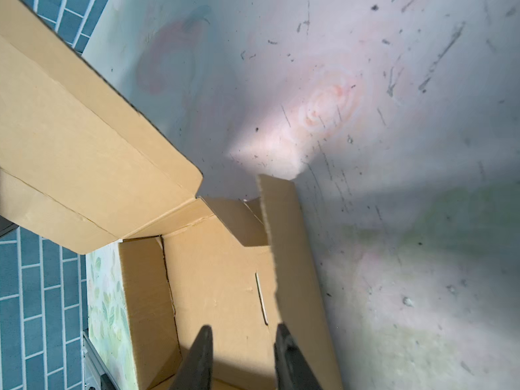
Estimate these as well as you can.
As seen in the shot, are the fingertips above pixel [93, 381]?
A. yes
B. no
A.
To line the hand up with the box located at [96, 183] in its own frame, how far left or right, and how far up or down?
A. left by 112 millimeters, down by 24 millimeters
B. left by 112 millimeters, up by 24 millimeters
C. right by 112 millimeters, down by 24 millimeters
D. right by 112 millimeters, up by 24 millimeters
B.
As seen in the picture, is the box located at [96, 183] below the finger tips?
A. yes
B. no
B.
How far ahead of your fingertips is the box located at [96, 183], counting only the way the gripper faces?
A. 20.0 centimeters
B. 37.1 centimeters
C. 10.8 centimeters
C.
